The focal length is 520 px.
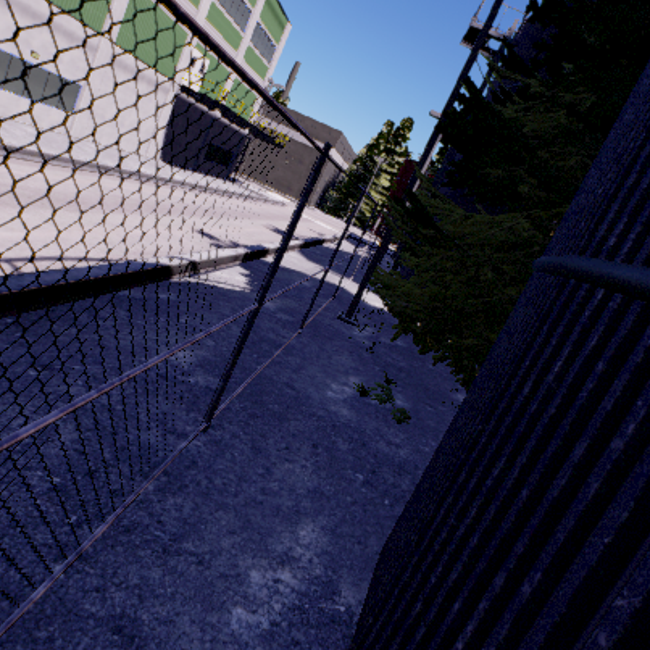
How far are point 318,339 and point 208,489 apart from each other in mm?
6220

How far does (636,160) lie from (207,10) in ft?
117

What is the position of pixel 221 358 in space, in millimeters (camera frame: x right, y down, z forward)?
(-1505, 471, 7471)

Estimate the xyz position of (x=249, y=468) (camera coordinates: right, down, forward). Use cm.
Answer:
(-76, 141, 518)

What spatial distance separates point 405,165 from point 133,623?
7881 cm

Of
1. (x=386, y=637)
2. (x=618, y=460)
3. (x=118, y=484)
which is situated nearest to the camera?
(x=618, y=460)

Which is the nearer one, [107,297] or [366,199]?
[107,297]

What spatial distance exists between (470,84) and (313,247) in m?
18.9

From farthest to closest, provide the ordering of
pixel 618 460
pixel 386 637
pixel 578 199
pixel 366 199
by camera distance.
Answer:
1. pixel 366 199
2. pixel 578 199
3. pixel 386 637
4. pixel 618 460

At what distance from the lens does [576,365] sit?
222 cm

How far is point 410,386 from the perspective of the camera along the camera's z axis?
10430 mm

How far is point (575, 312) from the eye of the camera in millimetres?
2479

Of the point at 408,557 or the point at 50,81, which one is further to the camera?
the point at 50,81

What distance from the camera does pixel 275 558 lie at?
13.7 ft

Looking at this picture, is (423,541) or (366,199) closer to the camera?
(423,541)

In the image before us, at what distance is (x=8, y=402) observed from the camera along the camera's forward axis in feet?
15.0

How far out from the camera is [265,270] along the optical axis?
54.6ft

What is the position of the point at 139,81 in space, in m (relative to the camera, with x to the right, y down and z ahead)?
(-10.69, -14.05, 28.71)

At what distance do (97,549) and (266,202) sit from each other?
42108 millimetres

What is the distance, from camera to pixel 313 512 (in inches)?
197

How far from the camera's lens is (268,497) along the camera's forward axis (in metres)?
4.89

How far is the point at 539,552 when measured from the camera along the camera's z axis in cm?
186

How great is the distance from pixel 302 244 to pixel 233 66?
22.8m
